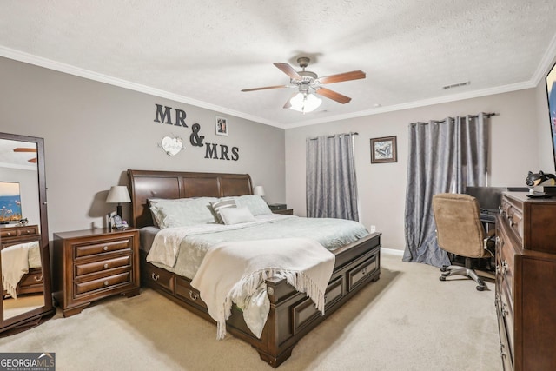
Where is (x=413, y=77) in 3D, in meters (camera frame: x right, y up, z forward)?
(1.71, 1.35, 3.31)

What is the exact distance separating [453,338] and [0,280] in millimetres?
3780

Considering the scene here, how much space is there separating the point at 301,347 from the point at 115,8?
2.90 m

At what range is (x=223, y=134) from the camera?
4637 mm

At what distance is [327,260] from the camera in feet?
7.41

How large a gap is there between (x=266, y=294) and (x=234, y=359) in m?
0.55

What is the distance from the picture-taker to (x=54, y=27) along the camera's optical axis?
2178mm

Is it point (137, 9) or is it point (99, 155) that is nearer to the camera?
point (137, 9)

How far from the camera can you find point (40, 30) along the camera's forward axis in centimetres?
223

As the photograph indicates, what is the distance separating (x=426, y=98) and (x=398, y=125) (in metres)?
0.58

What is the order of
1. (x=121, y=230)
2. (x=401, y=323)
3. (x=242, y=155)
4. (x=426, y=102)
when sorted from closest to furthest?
(x=401, y=323) → (x=121, y=230) → (x=426, y=102) → (x=242, y=155)

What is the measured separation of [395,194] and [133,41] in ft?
14.0

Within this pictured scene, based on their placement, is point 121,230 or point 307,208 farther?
point 307,208

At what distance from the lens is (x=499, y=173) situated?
145 inches

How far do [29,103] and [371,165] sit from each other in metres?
4.76

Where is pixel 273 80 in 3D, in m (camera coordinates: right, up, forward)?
(-0.06, 1.32, 3.32)

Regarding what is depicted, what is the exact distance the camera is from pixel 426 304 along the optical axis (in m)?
2.71

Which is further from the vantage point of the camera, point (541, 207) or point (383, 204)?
point (383, 204)

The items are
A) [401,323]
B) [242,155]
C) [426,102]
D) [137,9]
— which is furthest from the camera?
[242,155]

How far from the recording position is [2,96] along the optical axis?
8.32 feet

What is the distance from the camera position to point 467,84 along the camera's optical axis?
3.54 m

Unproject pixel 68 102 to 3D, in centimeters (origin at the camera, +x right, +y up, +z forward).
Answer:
(-234, 93, 294)

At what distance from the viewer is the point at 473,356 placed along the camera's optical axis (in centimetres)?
190
